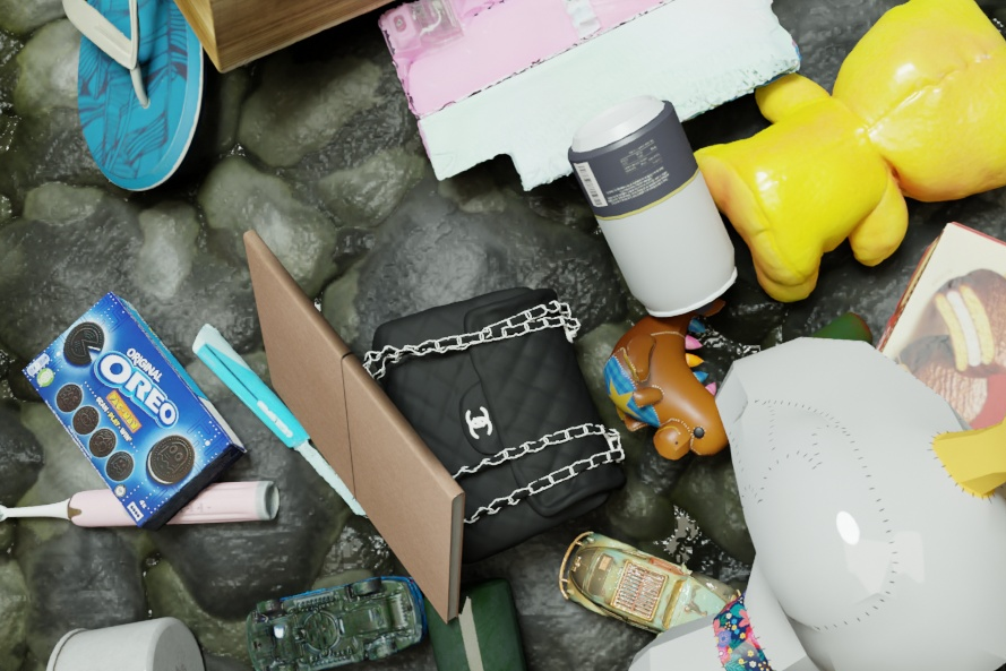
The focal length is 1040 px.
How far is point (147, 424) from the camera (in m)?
0.675
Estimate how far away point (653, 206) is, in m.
0.565
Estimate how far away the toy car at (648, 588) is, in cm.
62.2
